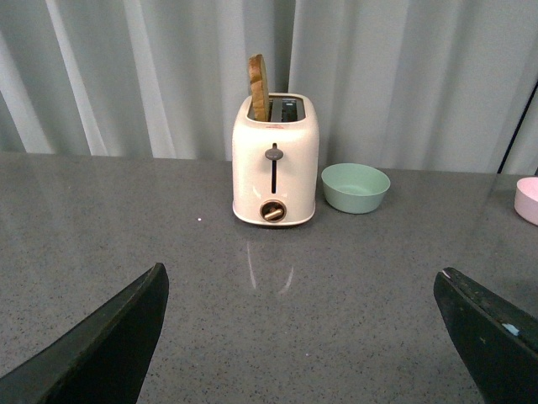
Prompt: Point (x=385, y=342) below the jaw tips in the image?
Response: Yes

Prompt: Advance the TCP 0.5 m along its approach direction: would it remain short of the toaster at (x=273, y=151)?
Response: No

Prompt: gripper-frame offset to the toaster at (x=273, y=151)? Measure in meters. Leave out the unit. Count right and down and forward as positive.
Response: (-0.002, 0.091, 0.345)

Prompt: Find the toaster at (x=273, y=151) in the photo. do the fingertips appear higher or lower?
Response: Lower

